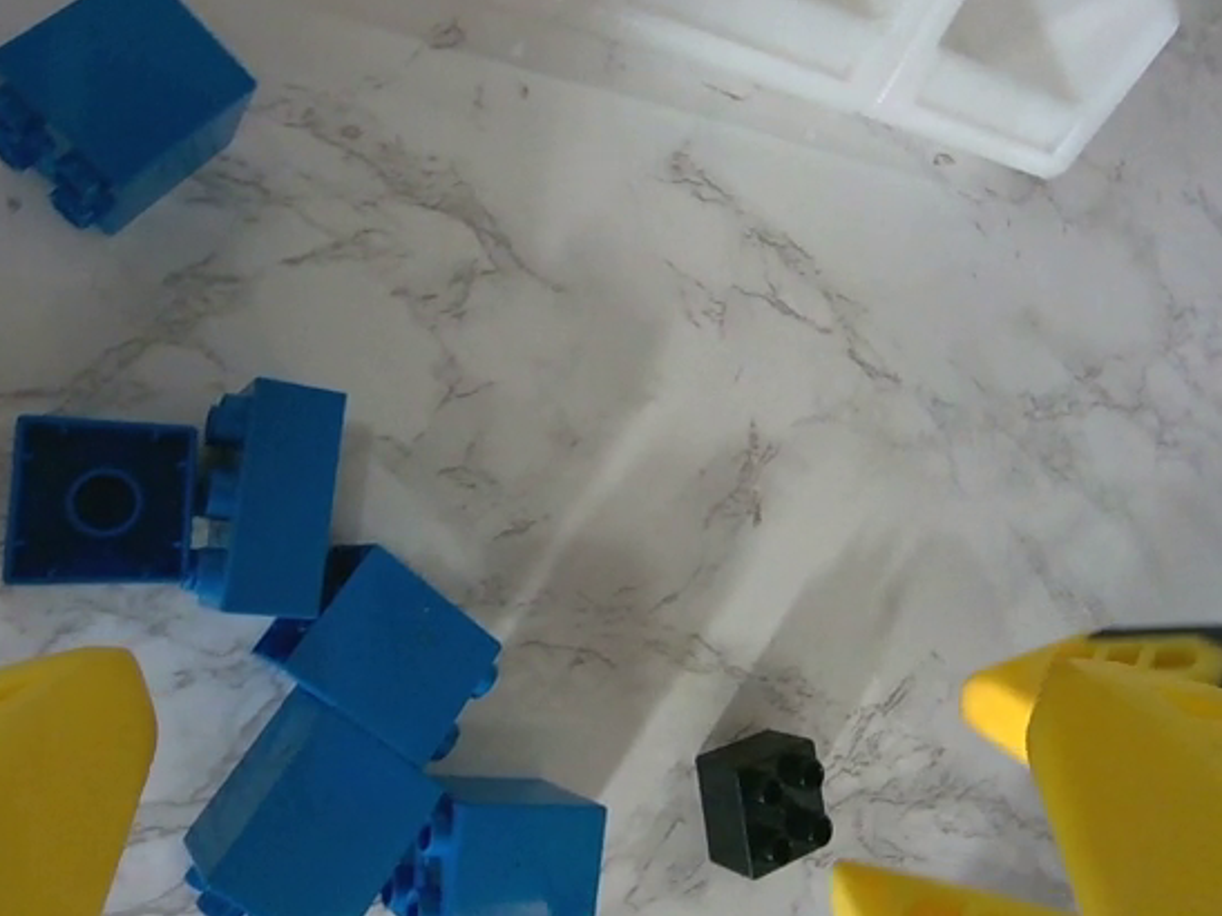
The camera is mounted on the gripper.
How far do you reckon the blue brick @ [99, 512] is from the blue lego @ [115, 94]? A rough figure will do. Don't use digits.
eight centimetres
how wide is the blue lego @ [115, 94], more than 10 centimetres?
no
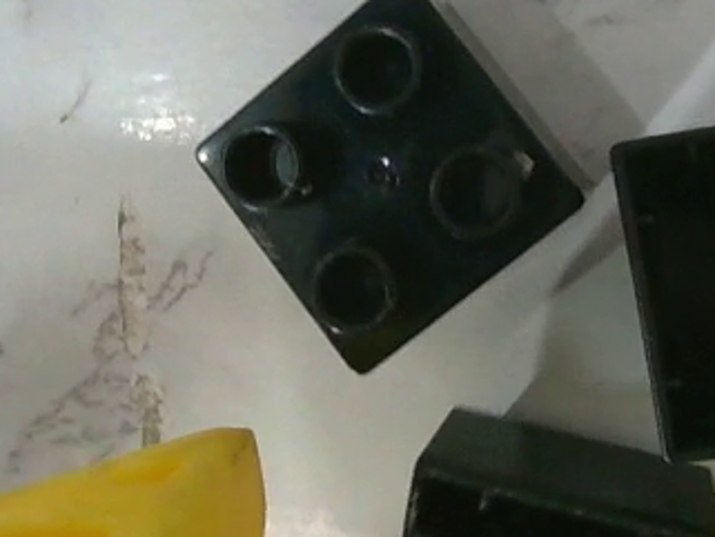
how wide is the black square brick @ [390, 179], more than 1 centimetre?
yes
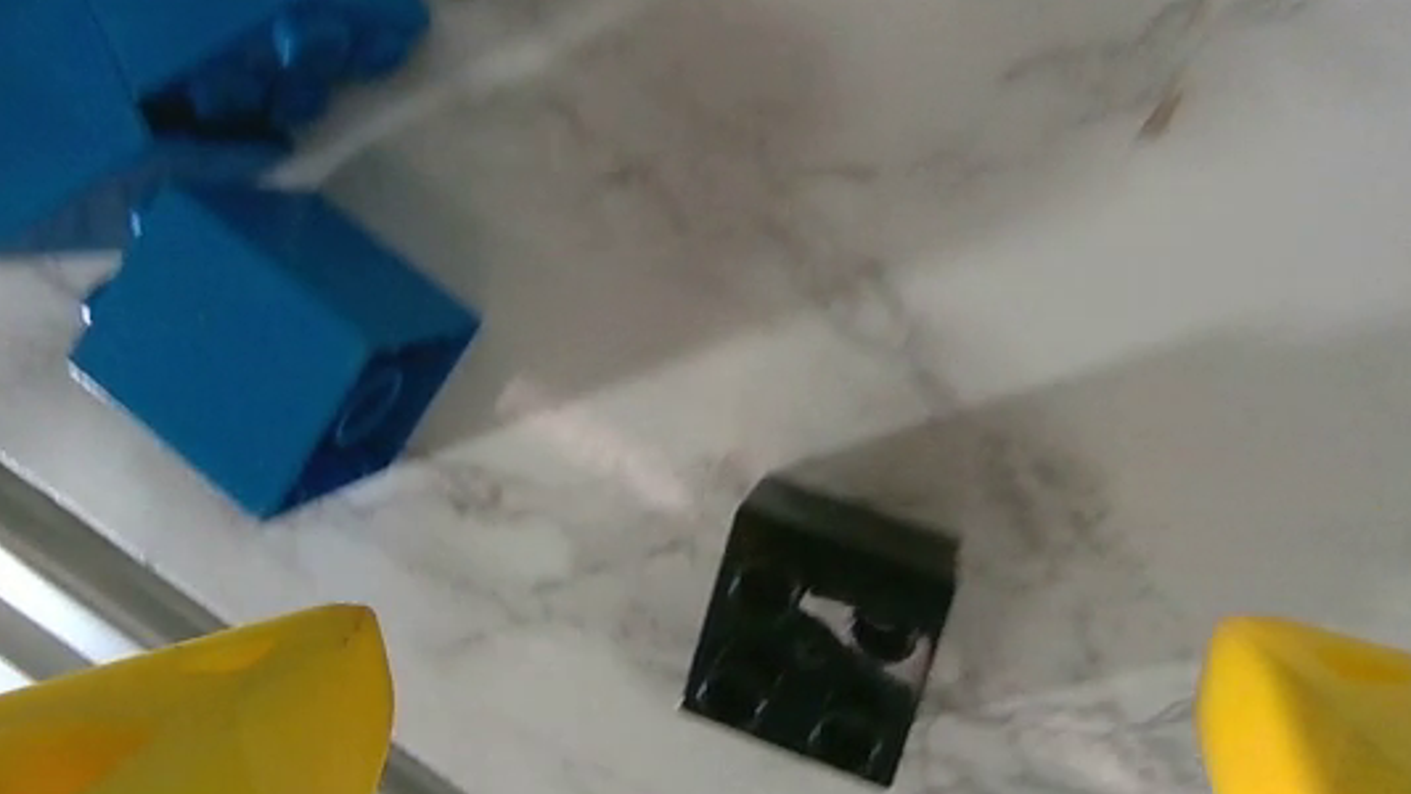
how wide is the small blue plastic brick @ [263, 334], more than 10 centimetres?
no
